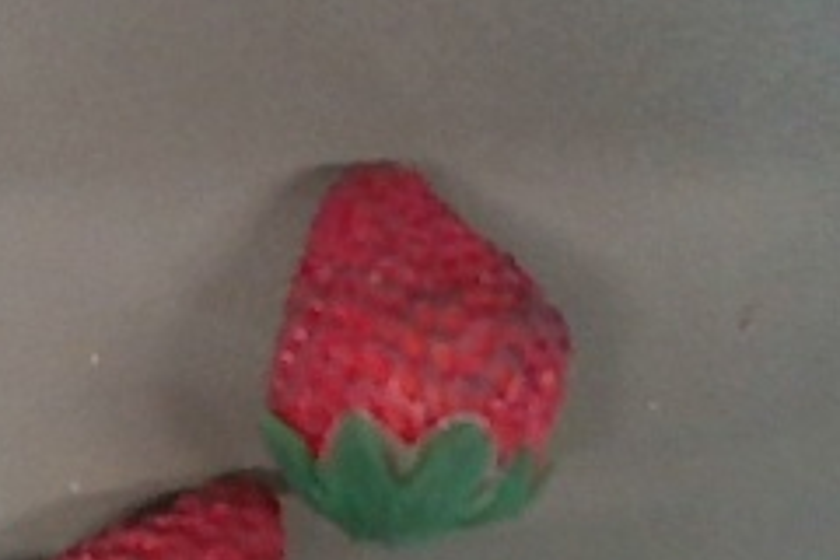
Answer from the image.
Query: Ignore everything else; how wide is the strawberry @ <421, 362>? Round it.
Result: 3 cm.
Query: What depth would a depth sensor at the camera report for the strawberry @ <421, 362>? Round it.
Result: 13 cm.
